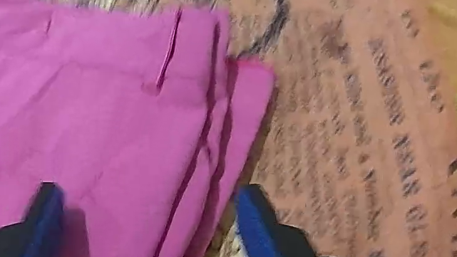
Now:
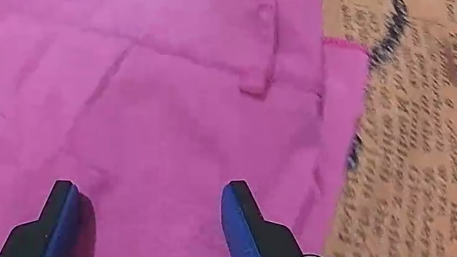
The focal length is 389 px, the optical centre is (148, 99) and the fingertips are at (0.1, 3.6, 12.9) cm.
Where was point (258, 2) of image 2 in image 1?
[163, 24]
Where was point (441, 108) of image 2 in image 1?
[319, 77]
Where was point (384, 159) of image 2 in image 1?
[262, 122]
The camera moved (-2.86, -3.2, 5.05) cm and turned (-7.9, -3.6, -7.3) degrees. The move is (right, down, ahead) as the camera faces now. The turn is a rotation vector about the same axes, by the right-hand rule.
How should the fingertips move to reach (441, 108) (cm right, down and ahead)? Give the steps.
Same point in image 1: (319, 77)
Lens distortion: too large to triangulate
Depth by eye ~ 15.3 cm
Right of the camera ~ 14.6 cm
Down from the camera ~ 0.4 cm
Offset = (right, down, depth) - fingertips = (14.6, 0.4, 15.3) - (0.1, 3.6, 12.9) = (14.5, -3.2, 2.4) cm
Between the fingers? no
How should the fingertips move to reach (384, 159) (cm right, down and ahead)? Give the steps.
Same point in image 1: (262, 122)
Lens distortion: too large to triangulate
Depth by eye ~ 14.0 cm
Right of the camera ~ 9.9 cm
Down from the camera ~ 2.5 cm
Offset = (right, down, depth) - fingertips = (9.9, 2.5, 14.0) - (0.1, 3.6, 12.9) = (9.8, -1.1, 1.1) cm
Between the fingers? no
